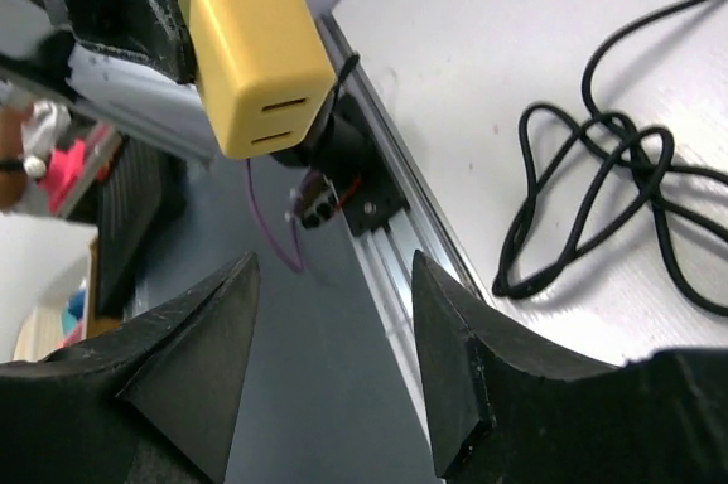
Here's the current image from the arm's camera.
Where does the yellow plug adapter sit, left or right, with respect to the gripper? -> Left
Please report the distance between the lens and the yellow plug adapter. No need to be exact. -> Around 4 in
